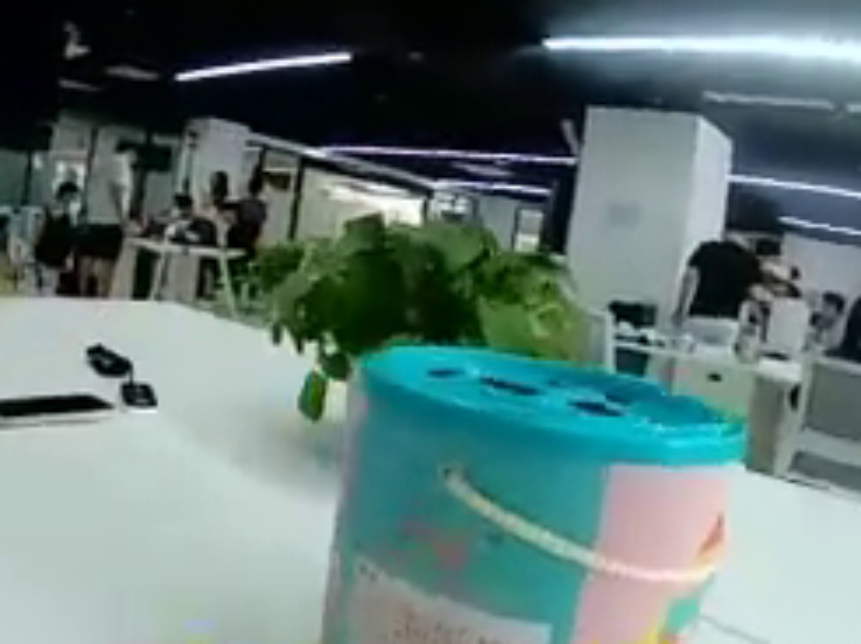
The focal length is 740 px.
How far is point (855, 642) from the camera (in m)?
0.491
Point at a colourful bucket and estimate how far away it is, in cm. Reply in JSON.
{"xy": [530, 505], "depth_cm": 27.7}
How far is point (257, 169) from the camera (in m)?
5.982
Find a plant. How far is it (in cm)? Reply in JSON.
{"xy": [383, 285], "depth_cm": 74.7}
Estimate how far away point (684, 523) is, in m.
0.283
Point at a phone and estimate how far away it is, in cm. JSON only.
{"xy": [50, 407], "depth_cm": 83.3}
